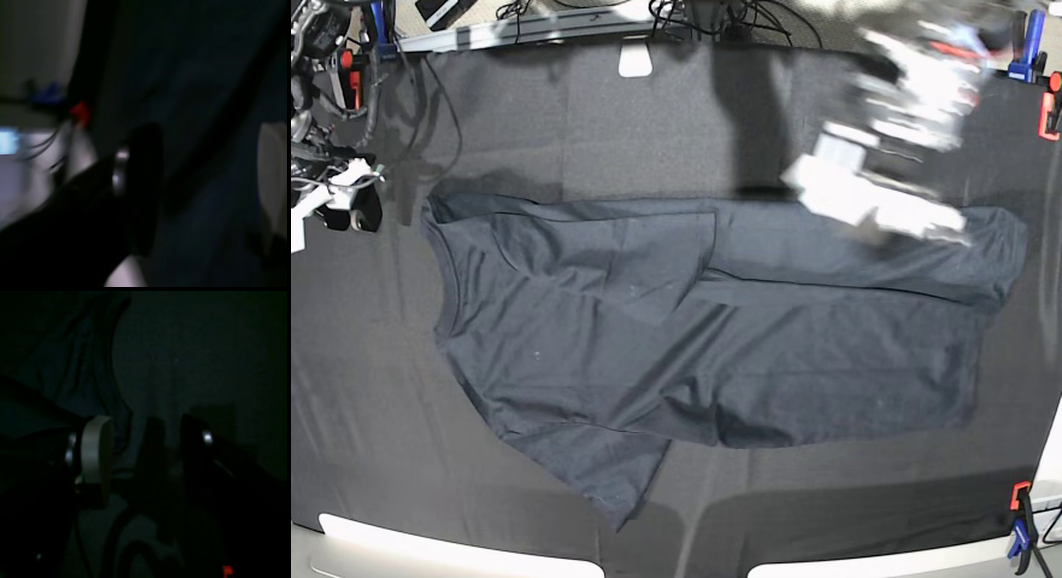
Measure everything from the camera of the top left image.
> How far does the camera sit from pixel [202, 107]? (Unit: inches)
Around 9.6 inches
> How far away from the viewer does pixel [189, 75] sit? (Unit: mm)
Around 260 millimeters
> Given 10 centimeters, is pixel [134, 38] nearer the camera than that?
No
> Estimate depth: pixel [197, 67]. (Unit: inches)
Around 9.9 inches
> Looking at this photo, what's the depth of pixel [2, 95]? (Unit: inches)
Around 30.3 inches
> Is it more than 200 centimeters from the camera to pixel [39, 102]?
No
